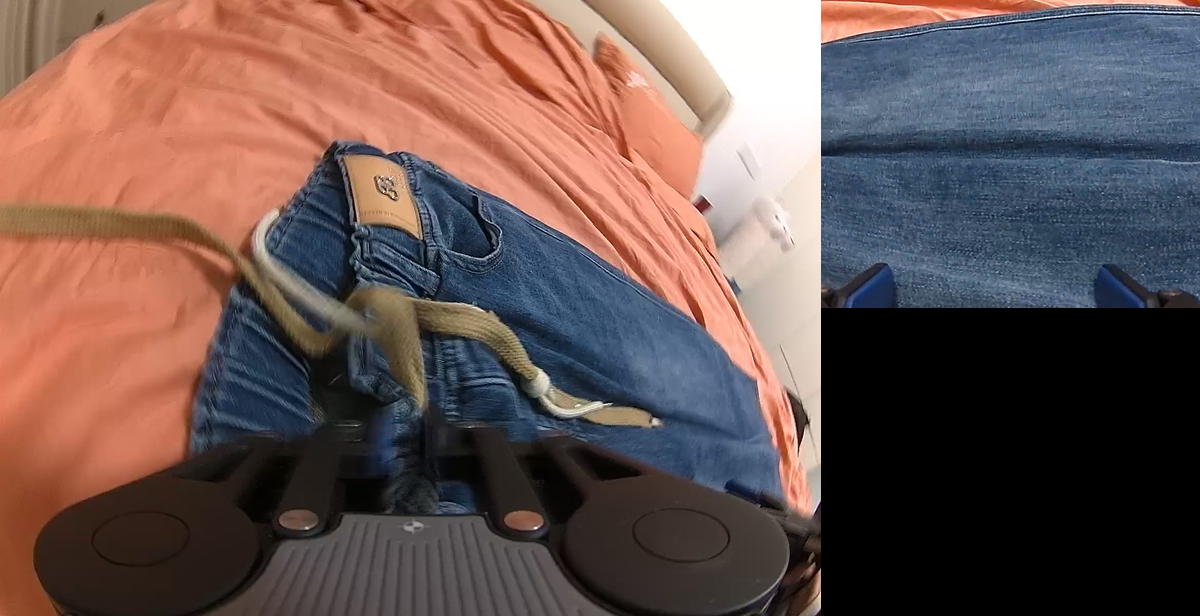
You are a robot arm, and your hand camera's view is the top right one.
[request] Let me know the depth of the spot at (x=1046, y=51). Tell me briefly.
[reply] 0.304 m.
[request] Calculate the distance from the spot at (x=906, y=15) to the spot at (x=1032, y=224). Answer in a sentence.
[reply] I'd say 0.337 m.
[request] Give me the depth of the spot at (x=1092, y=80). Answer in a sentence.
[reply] It's roughly 0.265 m from the lens.
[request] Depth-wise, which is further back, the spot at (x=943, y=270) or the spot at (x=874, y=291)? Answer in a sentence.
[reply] The spot at (x=943, y=270) is more distant.
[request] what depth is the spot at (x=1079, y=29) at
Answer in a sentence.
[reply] I'd estimate 0.321 m.
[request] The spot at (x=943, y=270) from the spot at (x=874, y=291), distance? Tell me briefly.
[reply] roughly 0.053 m
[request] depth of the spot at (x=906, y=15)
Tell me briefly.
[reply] Close to 0.416 m.
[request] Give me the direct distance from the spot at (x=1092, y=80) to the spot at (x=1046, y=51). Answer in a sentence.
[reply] It's about 0.058 m.
